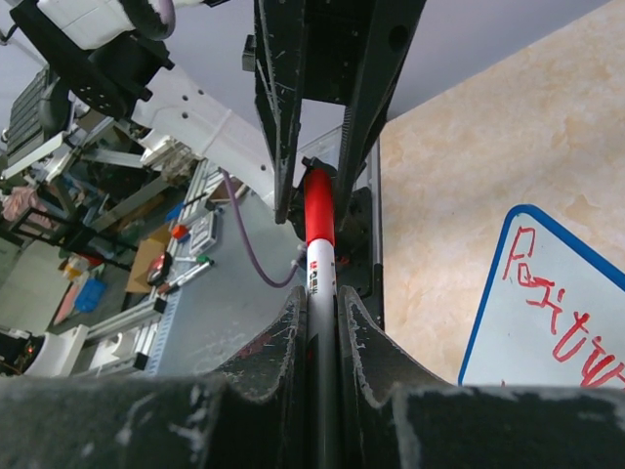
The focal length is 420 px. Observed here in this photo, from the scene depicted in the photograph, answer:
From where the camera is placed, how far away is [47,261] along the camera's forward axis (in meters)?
4.211

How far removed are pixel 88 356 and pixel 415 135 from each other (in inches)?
33.52

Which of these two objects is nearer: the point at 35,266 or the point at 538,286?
the point at 538,286

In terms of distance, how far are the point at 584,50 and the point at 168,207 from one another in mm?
3155

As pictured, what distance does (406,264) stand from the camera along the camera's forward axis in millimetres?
543

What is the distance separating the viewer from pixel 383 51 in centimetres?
16.5

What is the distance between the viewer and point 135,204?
11.303 feet

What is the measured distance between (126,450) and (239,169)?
48.5 centimetres

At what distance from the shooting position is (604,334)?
213 millimetres

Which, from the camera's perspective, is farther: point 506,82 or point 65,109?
point 65,109

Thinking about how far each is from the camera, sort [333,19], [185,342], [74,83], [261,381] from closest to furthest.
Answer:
1. [261,381]
2. [333,19]
3. [74,83]
4. [185,342]

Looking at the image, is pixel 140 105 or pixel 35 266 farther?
pixel 35 266

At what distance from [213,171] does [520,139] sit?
0.806 meters

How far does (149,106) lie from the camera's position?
0.448 meters

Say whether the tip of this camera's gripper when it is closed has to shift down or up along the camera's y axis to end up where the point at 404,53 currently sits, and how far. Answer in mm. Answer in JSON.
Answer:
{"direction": "up", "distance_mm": 95}

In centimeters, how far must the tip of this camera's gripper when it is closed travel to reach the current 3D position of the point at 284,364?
7.1

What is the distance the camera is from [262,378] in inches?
2.83

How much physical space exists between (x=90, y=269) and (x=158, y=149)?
2.896 meters

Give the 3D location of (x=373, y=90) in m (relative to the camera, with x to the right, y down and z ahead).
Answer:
(0.025, -0.058, 0.170)

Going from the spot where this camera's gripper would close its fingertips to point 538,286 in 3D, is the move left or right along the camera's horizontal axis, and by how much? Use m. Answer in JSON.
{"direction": "right", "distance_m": 0.138}

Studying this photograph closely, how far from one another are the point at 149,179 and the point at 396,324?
3247 millimetres

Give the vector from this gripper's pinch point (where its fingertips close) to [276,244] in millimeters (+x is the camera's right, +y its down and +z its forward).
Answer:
(-68, -3, 608)

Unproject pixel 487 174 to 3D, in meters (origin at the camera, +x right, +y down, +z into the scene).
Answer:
(0.228, -0.078, 0.536)

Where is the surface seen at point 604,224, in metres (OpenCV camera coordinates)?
(0.292, -0.010, 0.401)

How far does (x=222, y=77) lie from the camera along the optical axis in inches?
30.46

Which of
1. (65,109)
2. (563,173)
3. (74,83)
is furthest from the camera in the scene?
(65,109)

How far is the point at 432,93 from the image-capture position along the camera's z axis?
75.7 cm
